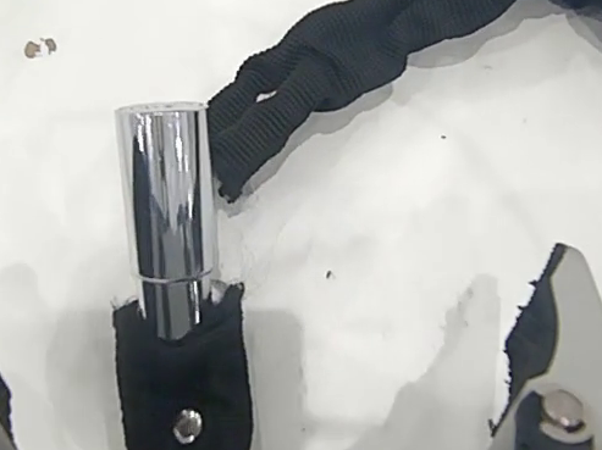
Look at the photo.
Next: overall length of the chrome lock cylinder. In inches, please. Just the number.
1.8
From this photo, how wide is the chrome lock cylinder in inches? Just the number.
0.7
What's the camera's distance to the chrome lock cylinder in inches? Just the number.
4.4
